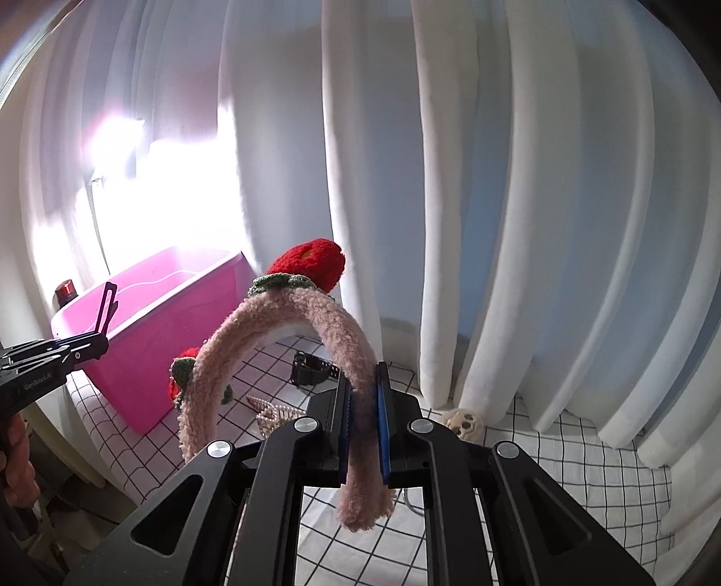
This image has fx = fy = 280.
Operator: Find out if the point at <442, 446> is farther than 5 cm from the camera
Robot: Yes
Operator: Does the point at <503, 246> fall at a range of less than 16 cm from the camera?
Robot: No
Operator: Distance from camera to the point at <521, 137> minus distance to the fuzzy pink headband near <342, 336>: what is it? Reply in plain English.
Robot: About 7.2 cm further away.
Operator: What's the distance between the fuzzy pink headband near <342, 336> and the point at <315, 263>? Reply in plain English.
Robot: Looks like 7.0 cm.
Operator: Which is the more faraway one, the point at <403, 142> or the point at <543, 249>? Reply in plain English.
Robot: That would be the point at <403, 142>.
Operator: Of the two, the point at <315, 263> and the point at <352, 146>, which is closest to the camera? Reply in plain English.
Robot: I'd say the point at <315, 263>.
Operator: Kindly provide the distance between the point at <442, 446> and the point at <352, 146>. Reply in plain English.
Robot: ~30.3 cm
